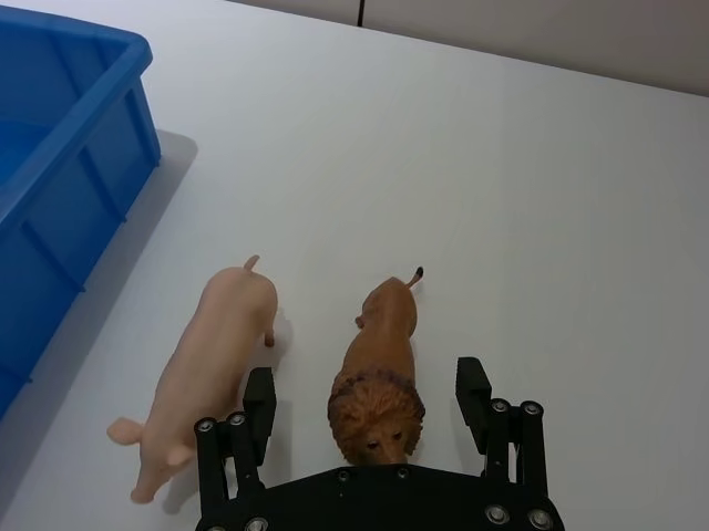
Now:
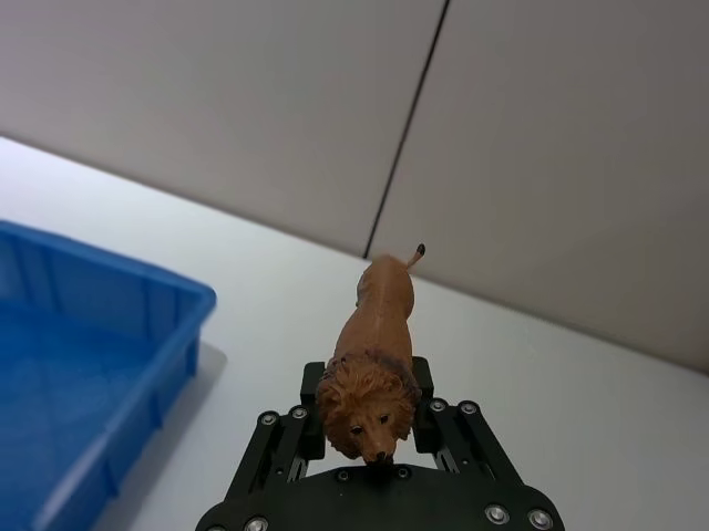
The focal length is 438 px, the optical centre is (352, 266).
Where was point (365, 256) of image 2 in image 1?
[358, 23]
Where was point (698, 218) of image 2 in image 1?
out of view
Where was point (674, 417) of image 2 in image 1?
out of view
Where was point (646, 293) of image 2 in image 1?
out of view
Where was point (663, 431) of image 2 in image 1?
out of view
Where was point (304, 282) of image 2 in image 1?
[284, 58]
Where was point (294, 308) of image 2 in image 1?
[274, 86]
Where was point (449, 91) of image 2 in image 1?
out of view
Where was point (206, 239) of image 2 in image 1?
[156, 22]
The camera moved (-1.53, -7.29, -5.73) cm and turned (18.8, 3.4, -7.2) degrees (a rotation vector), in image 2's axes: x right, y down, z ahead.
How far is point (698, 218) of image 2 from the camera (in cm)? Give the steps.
Same point in image 1: out of view, so can't triangulate
Depth by eye ≈ 40.9 cm
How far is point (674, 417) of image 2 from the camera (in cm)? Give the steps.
Same point in image 1: out of view, so can't triangulate
Depth by eye ≈ 43.1 cm
